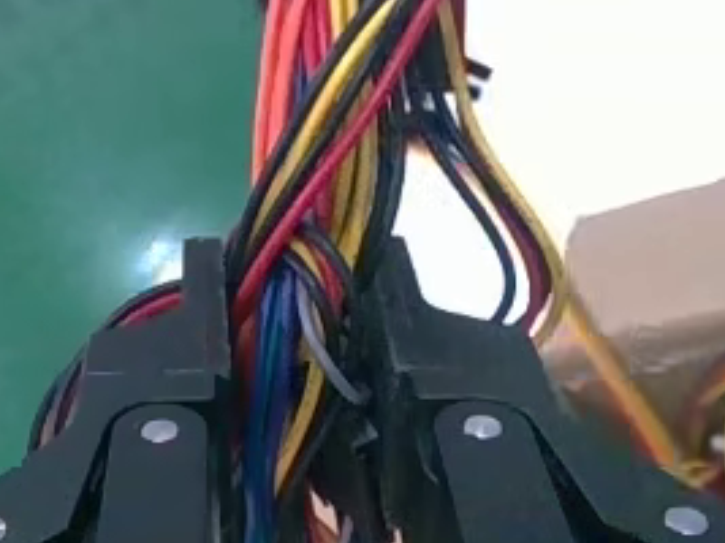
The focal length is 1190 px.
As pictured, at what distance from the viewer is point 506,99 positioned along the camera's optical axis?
3.532 feet

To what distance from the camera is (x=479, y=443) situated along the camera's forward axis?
0.398 ft

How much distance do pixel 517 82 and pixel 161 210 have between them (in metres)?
1.54

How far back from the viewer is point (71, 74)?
3042 millimetres

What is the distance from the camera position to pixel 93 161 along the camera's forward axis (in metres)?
2.76

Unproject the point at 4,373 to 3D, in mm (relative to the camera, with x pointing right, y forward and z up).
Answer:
(-765, 2446, -217)

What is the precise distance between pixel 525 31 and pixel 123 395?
104.0cm

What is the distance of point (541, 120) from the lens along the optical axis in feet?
3.41

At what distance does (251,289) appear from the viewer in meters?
0.15

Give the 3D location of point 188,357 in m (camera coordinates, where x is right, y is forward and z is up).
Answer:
(-0.021, 0.138, -0.010)

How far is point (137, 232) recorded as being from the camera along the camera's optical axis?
2512 millimetres

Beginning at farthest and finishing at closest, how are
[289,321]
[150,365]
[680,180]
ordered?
[680,180] → [289,321] → [150,365]

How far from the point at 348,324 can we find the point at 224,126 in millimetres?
2459

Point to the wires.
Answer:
(329,6)

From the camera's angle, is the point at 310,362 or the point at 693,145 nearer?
the point at 310,362

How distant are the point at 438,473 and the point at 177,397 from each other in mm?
30

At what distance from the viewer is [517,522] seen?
0.11m
